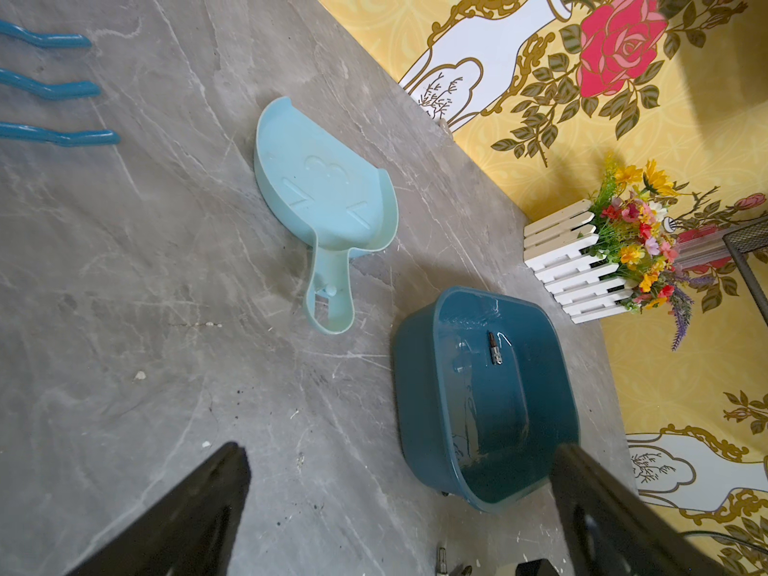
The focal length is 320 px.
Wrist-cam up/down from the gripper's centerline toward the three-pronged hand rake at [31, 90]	up
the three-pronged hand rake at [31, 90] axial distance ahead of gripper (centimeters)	13.8
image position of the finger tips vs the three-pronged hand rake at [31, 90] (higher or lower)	lower
